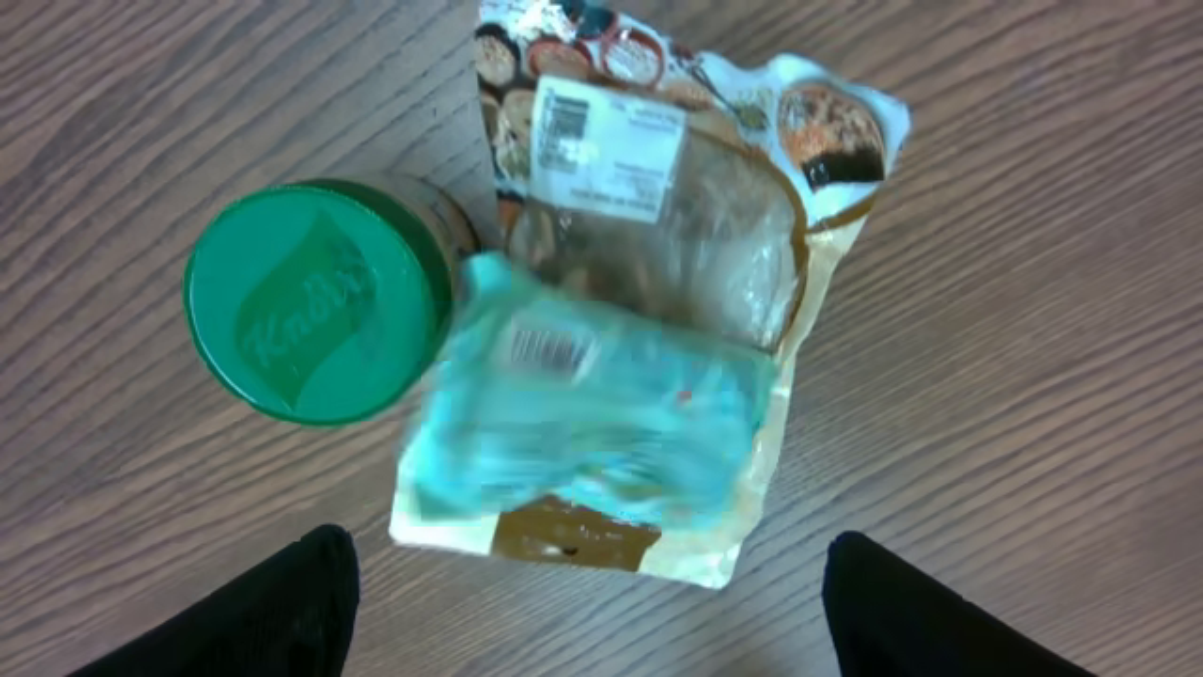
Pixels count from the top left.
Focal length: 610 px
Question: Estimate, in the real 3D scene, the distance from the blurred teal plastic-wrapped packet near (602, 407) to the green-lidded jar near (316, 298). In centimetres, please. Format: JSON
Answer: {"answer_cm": 8.6}

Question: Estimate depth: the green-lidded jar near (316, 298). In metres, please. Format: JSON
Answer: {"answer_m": 0.159}

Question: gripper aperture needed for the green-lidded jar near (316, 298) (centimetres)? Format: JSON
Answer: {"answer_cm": 6.8}

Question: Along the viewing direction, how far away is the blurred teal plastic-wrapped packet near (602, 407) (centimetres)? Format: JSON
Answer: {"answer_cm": 18.7}

